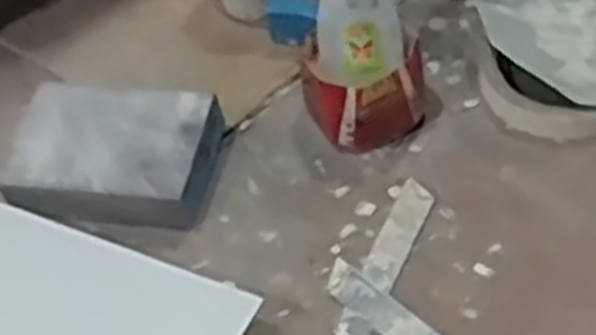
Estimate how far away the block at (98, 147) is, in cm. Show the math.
Endpoints: (10, 147), (218, 163)
Physical size ≈ 10.7 cm
Size in pixels = √((218 − 10)² + (163 − 147)²) = 209 px
Focal length ≈ 990 px
Distance from the camera = focal length × physical size ÷ size in pixels = 990 × 10.7 ÷ 209 = 50.7 cm
